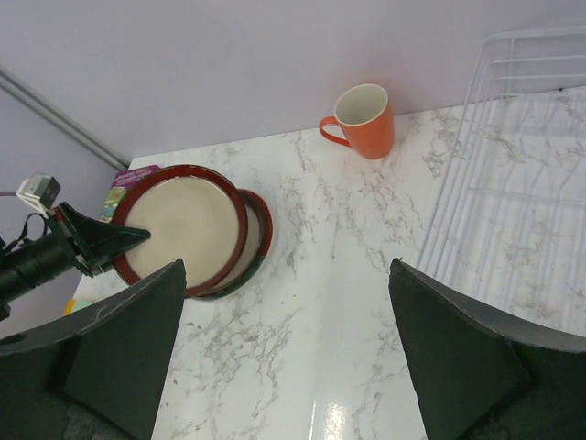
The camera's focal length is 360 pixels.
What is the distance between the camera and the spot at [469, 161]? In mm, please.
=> Its depth is about 531 mm.
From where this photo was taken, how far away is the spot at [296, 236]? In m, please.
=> The depth is 0.602 m.
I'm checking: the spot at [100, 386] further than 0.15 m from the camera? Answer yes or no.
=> no
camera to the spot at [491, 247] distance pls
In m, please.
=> Somewhere near 0.465 m.
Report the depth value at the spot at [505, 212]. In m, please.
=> It's about 0.477 m away.
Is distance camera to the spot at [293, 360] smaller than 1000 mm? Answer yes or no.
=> yes
